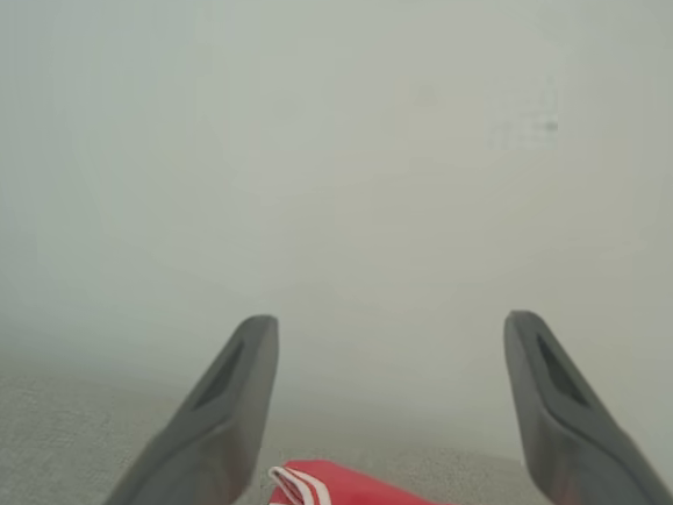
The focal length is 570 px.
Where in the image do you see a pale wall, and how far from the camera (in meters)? (409, 85), 0.410 meters
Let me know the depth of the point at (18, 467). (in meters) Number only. 0.292
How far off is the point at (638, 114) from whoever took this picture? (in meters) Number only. 0.399
